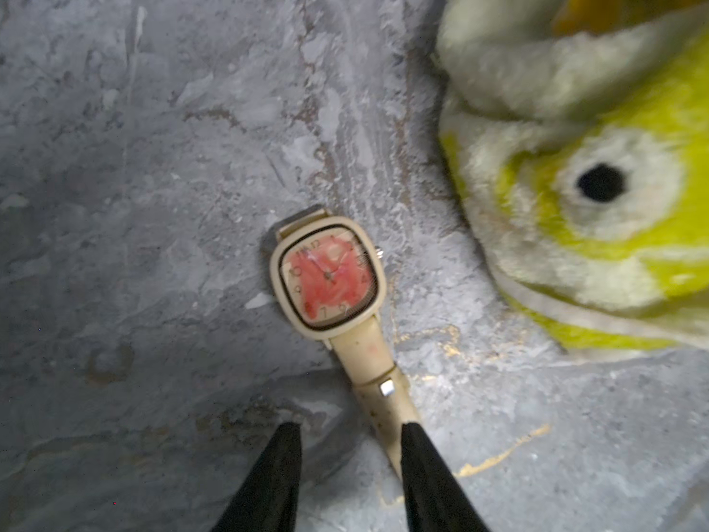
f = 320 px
Q: How far in front of the tool tip does the beige-strapped watch sit along the tool axis, ignoring sideways offset?
a. 1.2 inches
b. 2.2 inches
A: a. 1.2 inches
Q: how do i move the hand so it points straight at the beige-strapped watch, left/right and up/down
a. left by 0.3 inches, down by 1.5 inches
b. left by 0.3 inches, up by 1.5 inches
A: b. left by 0.3 inches, up by 1.5 inches
